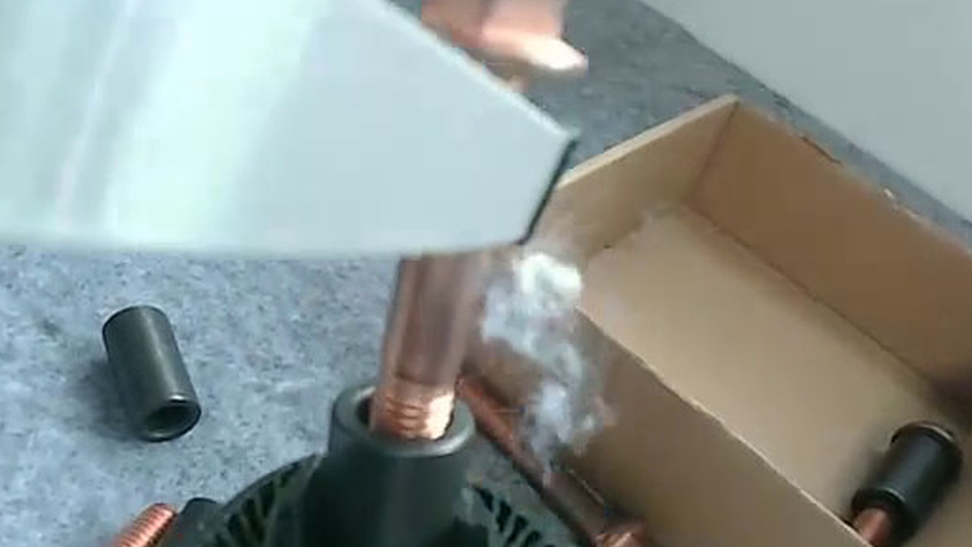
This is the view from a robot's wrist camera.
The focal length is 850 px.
Tell me the width of the spare sleeve at column 152, row 371 in the real world. Reply in plain English. -> 1.8 cm wide.
the black sleeve at column 386, row 534 or the spare sleeve at column 152, row 371 nearer to camera
Reply in plain English. -> The black sleeve is closer to the camera.
Tell me the actual length of the spare sleeve at column 152, row 371. Reply in plain English. -> Looks like 3.8 cm.
